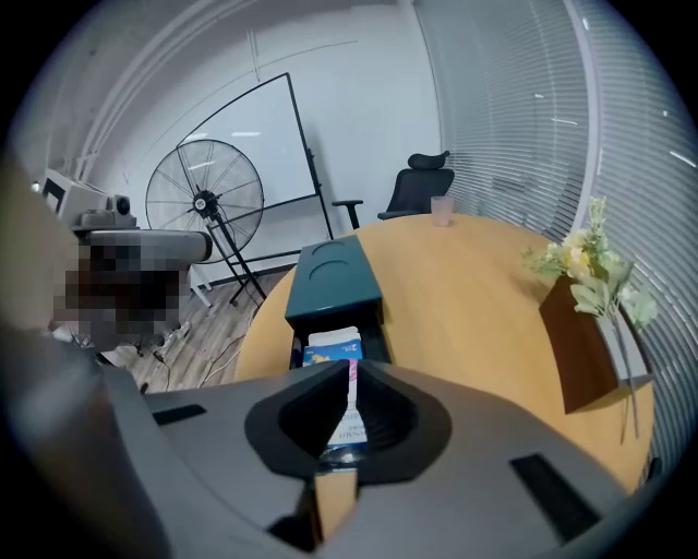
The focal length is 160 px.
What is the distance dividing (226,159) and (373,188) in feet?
3.654

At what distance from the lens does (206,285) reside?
6.648 feet

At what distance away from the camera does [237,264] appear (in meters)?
1.633

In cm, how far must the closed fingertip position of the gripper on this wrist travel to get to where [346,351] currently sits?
12.5

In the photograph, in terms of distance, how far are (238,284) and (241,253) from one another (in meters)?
0.525

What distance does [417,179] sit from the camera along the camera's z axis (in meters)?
1.028

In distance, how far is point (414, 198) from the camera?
105.5 cm

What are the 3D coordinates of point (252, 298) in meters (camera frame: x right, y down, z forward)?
(-1.120, 0.199, 1.684)

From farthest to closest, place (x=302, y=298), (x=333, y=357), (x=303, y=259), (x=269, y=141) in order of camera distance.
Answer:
(x=269, y=141), (x=303, y=259), (x=302, y=298), (x=333, y=357)

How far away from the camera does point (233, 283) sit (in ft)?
6.762

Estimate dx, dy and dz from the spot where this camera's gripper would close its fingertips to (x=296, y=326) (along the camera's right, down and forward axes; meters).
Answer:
(-0.079, 0.017, 0.134)

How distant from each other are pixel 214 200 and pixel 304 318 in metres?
1.109

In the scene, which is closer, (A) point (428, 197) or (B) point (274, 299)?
(B) point (274, 299)

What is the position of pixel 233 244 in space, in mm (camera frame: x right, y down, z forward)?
(-838, -262, 1009)

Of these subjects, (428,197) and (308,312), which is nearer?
(308,312)

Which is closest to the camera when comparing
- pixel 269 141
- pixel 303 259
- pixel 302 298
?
pixel 302 298

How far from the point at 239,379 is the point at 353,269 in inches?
11.24

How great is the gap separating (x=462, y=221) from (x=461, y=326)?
19.64 inches

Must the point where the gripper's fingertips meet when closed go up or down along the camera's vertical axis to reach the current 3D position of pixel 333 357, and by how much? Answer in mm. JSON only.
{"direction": "down", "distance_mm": 55}

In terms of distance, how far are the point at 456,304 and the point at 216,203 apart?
1.293 metres

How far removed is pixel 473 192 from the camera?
78.3cm

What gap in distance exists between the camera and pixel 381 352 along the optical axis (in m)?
0.211

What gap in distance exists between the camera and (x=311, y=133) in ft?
3.539

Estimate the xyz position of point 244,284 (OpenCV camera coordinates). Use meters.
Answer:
(-1.291, 0.042, 1.780)

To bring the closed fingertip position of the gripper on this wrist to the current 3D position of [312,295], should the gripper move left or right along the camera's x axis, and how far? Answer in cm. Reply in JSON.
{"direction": "left", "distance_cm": 5.8}

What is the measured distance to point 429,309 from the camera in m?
0.281
